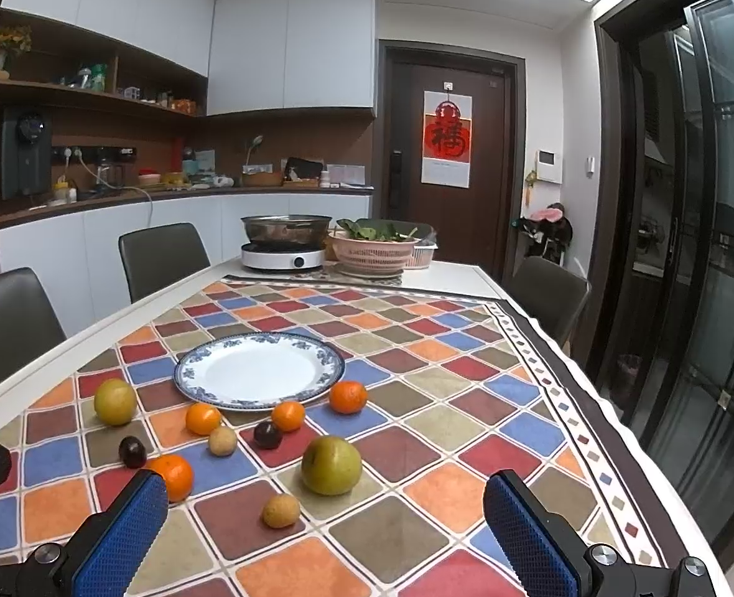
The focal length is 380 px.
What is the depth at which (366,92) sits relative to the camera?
77.56 inches

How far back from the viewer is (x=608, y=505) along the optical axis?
0.893 ft

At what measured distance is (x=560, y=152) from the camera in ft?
7.315

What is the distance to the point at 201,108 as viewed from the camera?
2086mm

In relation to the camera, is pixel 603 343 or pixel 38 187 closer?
pixel 38 187

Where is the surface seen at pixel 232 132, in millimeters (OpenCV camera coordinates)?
(-863, -1158, 2324)

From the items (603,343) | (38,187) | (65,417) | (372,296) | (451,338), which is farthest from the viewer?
(603,343)

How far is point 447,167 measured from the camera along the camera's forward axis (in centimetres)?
251.4

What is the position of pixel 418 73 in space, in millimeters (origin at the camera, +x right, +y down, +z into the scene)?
(393, -1595, 2356)

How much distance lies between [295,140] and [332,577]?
2.495 m

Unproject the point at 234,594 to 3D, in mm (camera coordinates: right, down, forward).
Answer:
(-80, 183, 177)

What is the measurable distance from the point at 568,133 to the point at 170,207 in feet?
7.784

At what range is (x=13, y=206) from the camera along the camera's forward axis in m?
0.994

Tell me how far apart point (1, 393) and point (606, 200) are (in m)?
2.353

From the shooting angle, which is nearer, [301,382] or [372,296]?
[301,382]

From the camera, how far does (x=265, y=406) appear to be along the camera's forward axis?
37.6cm

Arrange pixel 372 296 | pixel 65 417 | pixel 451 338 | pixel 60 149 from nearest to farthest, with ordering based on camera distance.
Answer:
pixel 65 417 < pixel 451 338 < pixel 372 296 < pixel 60 149

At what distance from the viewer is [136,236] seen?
98.8 cm

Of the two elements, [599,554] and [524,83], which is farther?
[524,83]

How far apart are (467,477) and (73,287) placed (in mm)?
1316

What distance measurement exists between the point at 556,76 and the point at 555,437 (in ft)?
8.771

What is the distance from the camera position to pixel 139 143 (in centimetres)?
182.5

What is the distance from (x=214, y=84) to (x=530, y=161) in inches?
80.49
